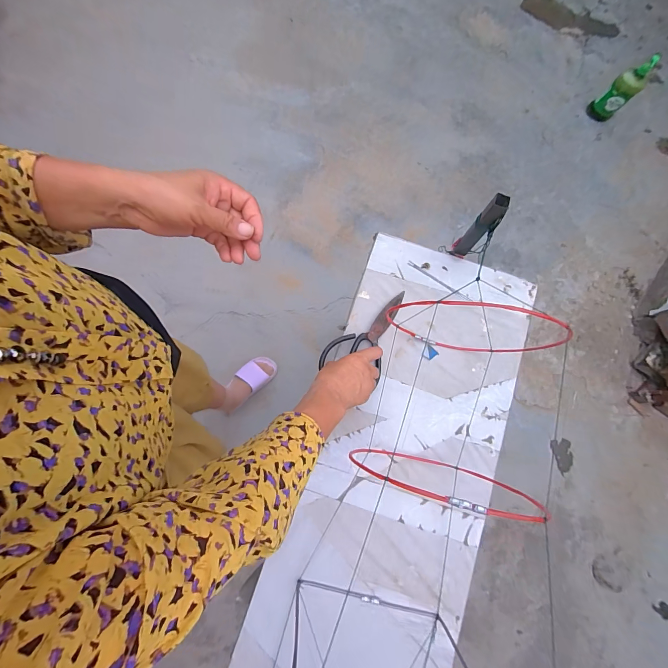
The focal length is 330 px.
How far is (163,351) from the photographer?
35.2 centimetres

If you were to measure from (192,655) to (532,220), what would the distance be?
202.2 centimetres

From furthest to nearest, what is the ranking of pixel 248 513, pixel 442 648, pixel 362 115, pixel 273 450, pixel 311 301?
pixel 362 115
pixel 311 301
pixel 442 648
pixel 273 450
pixel 248 513

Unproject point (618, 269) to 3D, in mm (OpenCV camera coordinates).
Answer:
(1186, -267, 1387)

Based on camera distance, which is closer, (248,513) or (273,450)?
(248,513)

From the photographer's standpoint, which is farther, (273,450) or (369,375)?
(369,375)

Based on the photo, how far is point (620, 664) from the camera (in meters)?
1.058

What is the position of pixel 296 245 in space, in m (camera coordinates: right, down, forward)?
(-0.150, -0.356, 1.332)

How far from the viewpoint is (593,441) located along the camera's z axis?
48.49 inches

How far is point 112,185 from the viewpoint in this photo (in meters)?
0.280

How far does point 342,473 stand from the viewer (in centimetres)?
51.6

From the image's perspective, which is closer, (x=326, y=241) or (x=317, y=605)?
(x=317, y=605)

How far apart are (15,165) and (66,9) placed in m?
1.895

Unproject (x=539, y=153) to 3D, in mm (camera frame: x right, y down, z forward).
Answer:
(916, -806, 1482)

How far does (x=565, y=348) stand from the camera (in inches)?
50.44

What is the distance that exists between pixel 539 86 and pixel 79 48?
2.060 m

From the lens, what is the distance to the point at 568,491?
3.880ft

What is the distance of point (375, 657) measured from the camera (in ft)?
1.557

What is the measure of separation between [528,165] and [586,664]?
6.030ft

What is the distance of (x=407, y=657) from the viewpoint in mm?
465

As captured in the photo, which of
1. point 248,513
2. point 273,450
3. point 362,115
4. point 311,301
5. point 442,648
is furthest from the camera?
point 362,115

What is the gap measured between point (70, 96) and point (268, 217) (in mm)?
1021

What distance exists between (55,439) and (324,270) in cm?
116.4
